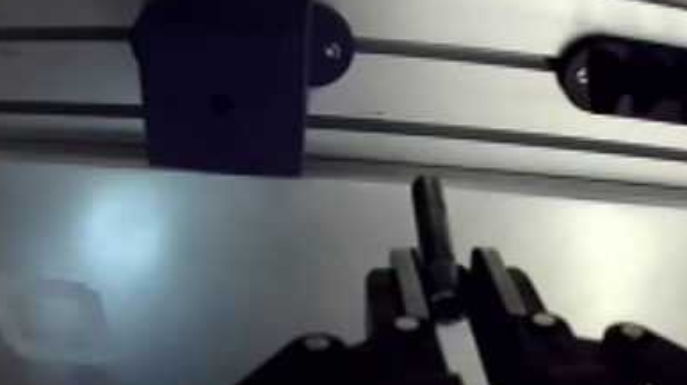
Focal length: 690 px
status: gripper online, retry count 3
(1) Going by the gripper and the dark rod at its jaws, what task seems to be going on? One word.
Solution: Grasping
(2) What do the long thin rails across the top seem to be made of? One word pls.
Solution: Metal
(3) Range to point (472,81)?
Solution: 0.370 m
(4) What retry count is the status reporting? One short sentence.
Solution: The retry count is 3.
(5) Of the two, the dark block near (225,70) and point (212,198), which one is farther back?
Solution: Point (212,198)
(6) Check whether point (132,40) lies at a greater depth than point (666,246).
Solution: Nope
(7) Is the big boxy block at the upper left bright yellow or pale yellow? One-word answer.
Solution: Dark
